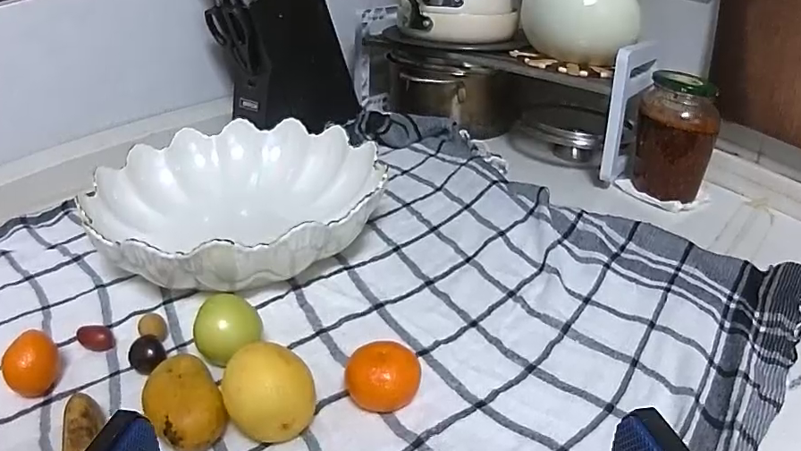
**Question:** To set a sponge in the same half of the image as the part of the white scalloped bowl located at (240, 207), should the robot put it in the right or left half?
[1] right
[2] left
**Answer:** 2

**Question:** To drag the white scalloped bowl located at (240, 207) away from the centre of the photo, which way should it be pulled, left or right?
[1] right
[2] left
**Answer:** 2

